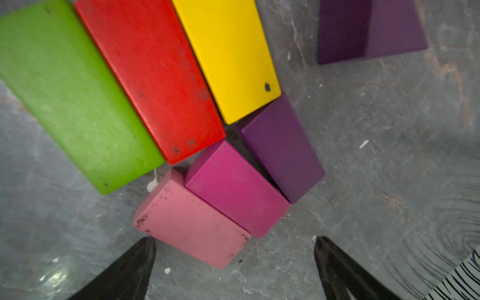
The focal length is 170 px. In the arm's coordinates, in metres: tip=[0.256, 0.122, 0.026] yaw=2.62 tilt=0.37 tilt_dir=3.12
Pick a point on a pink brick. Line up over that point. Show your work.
Pink brick: at (192, 228)
Going straight down, the gripper lands at: (233, 239)
Error right in the picture: about -0.024 m
Error up in the picture: about 0.013 m
Picture right, in the arm's axes = (cos(yaw), sin(yaw)) = (cos(2.62), sin(2.62)) = (-0.867, 0.498)
Picture up, in the arm's axes = (-sin(yaw), cos(yaw)) = (-0.498, -0.867)
Move = error right * picture right + error up * picture up = -0.024 * (-0.867, 0.498) + 0.013 * (-0.498, -0.867) = (0.014, -0.023) m
Goal = tip + move = (0.256, 0.122) + (0.014, -0.023) = (0.270, 0.099) m
Distance to move = sqrt(0.014^2 + (-0.023)^2) = 0.027 m
Lined up already (within 0.02 m)? 0.027 >= 0.02, so no
